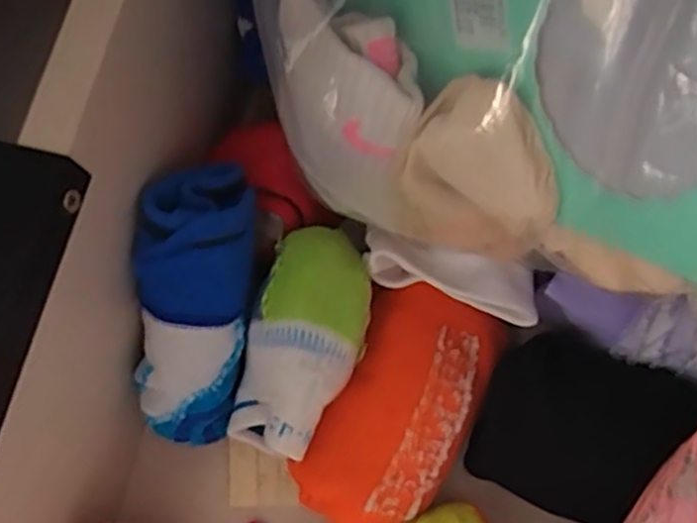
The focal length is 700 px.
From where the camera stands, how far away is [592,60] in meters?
0.170

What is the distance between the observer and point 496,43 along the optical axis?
0.654 ft

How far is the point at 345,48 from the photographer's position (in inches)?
9.10

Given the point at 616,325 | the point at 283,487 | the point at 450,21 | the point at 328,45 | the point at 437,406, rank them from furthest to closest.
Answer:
the point at 283,487 > the point at 437,406 > the point at 616,325 > the point at 328,45 > the point at 450,21

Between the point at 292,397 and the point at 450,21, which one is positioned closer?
the point at 450,21

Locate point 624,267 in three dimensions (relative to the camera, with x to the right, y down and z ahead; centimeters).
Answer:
(7.9, 0.2, 19.8)

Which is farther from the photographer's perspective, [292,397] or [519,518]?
[519,518]

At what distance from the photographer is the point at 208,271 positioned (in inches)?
11.36

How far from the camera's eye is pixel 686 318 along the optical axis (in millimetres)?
278

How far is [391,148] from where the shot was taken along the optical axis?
0.233 metres

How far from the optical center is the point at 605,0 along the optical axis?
0.526ft

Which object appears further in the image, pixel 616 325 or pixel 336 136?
pixel 616 325

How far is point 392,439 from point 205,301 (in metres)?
0.103

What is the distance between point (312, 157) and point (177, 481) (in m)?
0.182

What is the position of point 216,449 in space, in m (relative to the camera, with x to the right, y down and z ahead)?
(-0.066, 0.094, 0.353)

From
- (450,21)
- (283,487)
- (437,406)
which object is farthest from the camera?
(283,487)

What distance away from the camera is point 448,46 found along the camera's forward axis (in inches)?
8.66

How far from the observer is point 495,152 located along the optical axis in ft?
0.670

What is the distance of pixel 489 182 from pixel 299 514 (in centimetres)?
21.2

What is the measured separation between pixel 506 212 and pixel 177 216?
0.133 m

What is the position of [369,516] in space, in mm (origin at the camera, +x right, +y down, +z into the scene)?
(9, 109, 300)

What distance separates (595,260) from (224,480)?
0.226 metres

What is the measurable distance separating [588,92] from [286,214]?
0.173 meters
